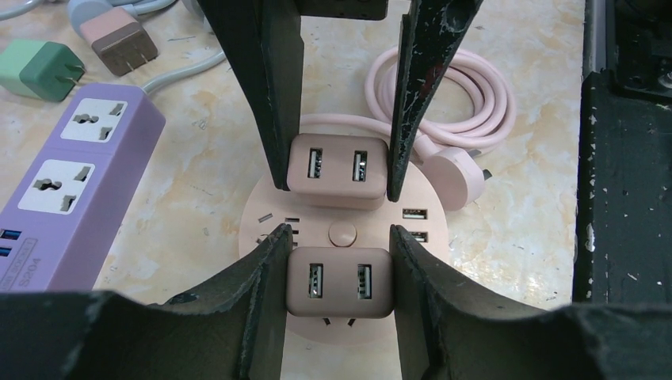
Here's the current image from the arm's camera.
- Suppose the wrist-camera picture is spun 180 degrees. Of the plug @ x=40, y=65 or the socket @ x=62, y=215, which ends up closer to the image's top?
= the socket
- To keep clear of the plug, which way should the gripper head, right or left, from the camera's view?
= right
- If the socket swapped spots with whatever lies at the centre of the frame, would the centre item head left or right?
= left
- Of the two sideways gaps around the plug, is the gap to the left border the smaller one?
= yes
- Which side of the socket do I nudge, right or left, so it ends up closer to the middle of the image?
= left
